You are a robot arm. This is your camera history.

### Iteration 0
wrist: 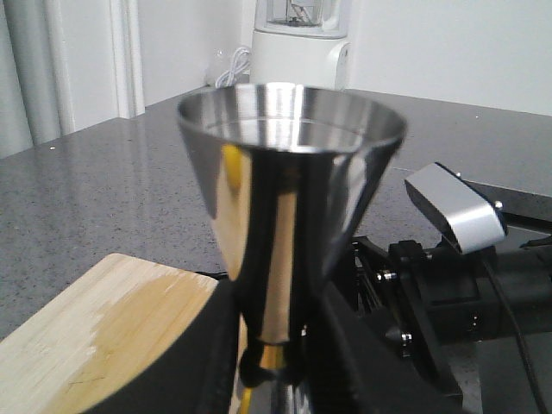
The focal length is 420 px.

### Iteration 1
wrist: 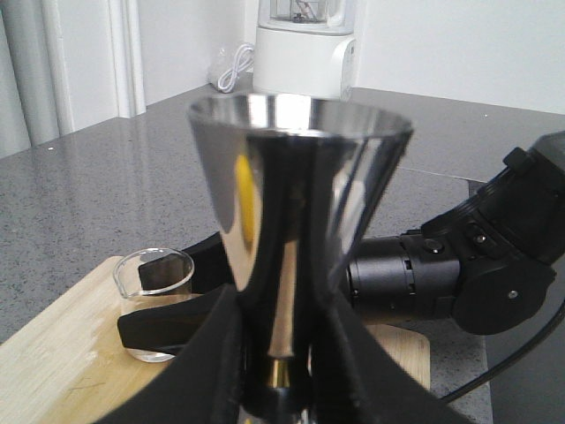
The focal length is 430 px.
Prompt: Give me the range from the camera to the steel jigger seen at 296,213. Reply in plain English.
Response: Somewhere near 7.7 cm.

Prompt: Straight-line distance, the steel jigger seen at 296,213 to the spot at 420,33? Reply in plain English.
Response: My estimate is 115.9 cm.

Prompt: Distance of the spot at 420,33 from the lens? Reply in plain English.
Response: The camera is 110.6 cm from the spot at 420,33.

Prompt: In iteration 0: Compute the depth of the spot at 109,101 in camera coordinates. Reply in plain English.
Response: I'd estimate 79.1 cm.

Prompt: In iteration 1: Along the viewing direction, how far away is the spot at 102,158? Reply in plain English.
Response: About 63.2 cm from the camera.

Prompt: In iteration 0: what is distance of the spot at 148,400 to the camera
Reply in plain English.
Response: Roughly 6.3 cm.

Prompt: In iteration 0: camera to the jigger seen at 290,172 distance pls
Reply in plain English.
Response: About 7.0 cm.

